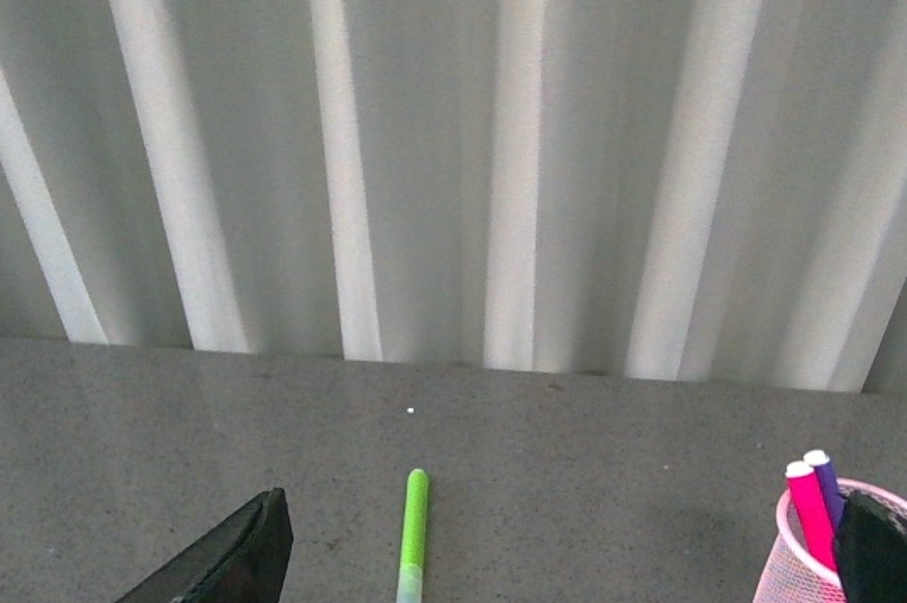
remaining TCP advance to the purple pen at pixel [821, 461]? 8.8 inches
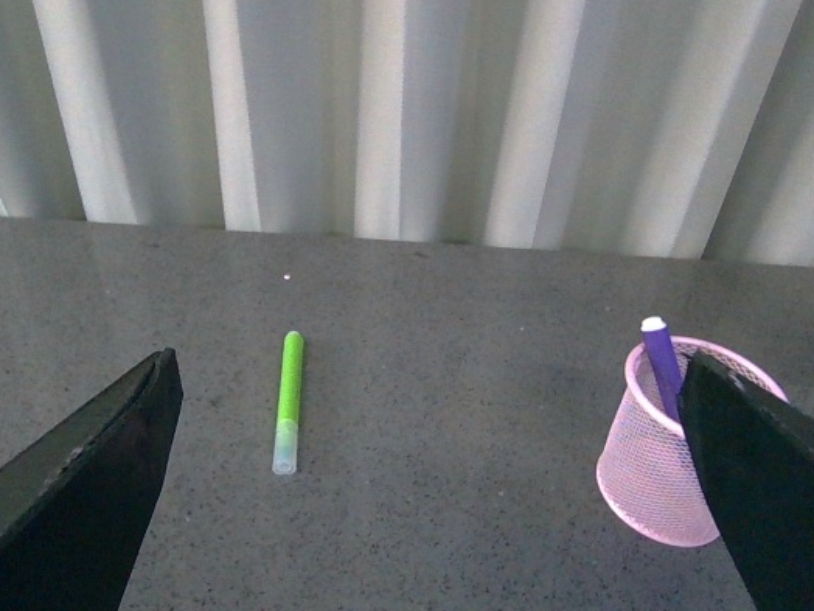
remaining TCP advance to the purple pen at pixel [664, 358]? 8.4 inches
